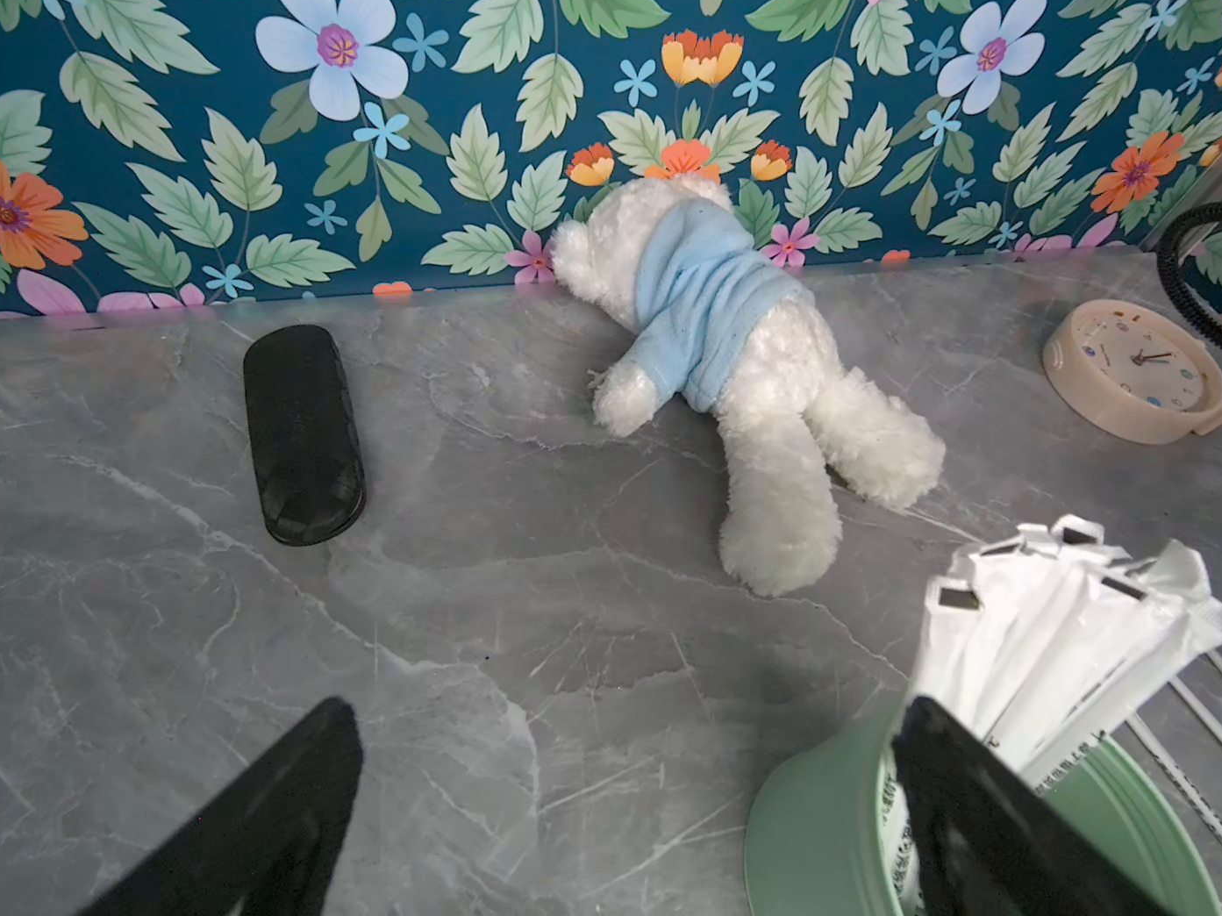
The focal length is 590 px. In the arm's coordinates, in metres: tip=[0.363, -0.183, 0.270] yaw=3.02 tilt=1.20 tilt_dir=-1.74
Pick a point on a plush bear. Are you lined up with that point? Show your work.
Plush bear: at (732, 343)
Where the gripper would land if lowered vertically: (576, 877)
Error right in the image: about 0.080 m
Error up in the image: about 0.247 m
Image right, in the arm's axes = (cos(yaw), sin(yaw)) = (cos(3.02), sin(3.02)) = (-0.993, 0.121)
Image up, in the arm's axes = (-sin(yaw), cos(yaw)) = (-0.121, -0.993)
Move = error right * image right + error up * image up = 0.080 * (-0.993, 0.121) + 0.247 * (-0.121, -0.993) = (-0.109, -0.236) m
Target = tip + move = (0.363, -0.183) + (-0.109, -0.236) = (0.254, -0.419) m
Length of the move = sqrt((-0.109)^2 + (-0.236)^2) = 0.260 m
Lined up (within 0.02 m)? 0.260 >= 0.02, so no
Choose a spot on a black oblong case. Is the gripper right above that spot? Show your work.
Black oblong case: at (306, 446)
Where the gripper would land if lowered vertically: (576, 877)
Error right in the image: about -0.184 m
Error up in the image: about 0.198 m
Image right, in the arm's axes = (cos(yaw), sin(yaw)) = (cos(3.02), sin(3.02)) = (-0.993, 0.121)
Image up, in the arm's axes = (-sin(yaw), cos(yaw)) = (-0.121, -0.993)
Move = error right * image right + error up * image up = -0.184 * (-0.993, 0.121) + 0.198 * (-0.121, -0.993) = (0.159, -0.219) m
Target = tip + move = (0.363, -0.183) + (0.159, -0.219) = (0.522, -0.402) m
Length of the move = sqrt(0.159^2 + (-0.219)^2) = 0.271 m
Lined up (within 0.02 m)? 0.271 >= 0.02, so no
